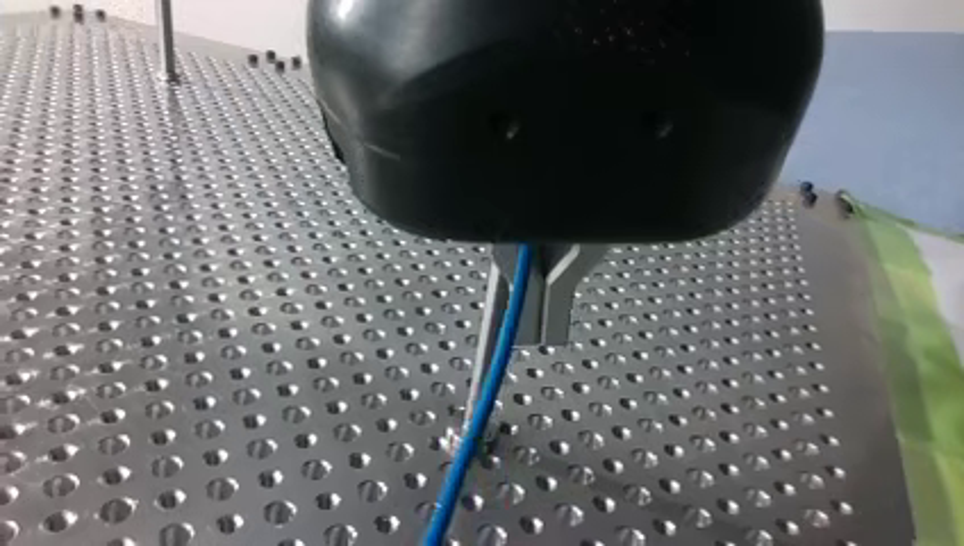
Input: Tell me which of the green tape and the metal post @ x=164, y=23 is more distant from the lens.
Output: The metal post is the farther one.
